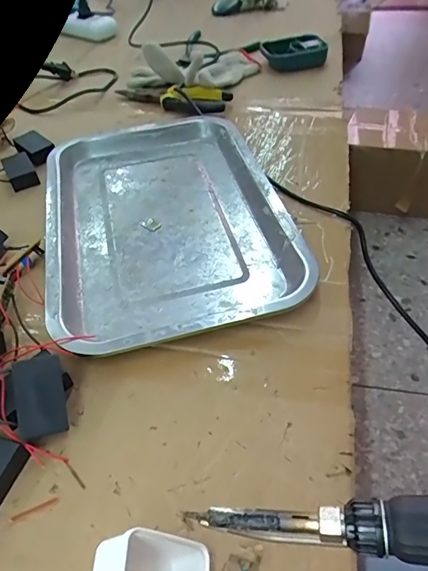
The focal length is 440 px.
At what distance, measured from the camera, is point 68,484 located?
0.260 meters

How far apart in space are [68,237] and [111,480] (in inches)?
8.77

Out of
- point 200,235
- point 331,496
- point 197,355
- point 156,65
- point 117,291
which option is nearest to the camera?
point 331,496

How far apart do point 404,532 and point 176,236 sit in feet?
0.979

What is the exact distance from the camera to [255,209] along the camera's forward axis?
40.9 centimetres

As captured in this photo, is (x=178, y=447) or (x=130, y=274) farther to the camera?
(x=130, y=274)

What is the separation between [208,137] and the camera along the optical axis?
516 millimetres

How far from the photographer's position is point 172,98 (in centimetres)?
56.8

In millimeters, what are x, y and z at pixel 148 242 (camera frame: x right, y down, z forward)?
(-60, -39, 397)

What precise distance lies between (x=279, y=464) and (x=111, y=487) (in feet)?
0.331

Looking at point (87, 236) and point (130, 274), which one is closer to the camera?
point (130, 274)

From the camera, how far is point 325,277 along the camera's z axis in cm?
36.0

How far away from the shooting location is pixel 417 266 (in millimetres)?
1478

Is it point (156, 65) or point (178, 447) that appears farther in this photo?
point (156, 65)

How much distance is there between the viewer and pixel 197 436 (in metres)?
0.276

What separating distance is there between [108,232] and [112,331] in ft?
0.386

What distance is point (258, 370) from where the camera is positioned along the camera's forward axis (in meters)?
0.305

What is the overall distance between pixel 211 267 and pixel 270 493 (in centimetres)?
18.4

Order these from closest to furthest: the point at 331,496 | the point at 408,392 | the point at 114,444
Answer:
the point at 331,496 → the point at 114,444 → the point at 408,392

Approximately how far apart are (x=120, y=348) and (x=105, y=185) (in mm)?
226

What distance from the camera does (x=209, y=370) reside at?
30.7cm

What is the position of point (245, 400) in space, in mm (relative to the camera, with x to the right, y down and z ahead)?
(21, 77, 291)

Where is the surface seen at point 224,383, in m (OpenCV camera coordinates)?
(0.007, 0.067, 0.299)
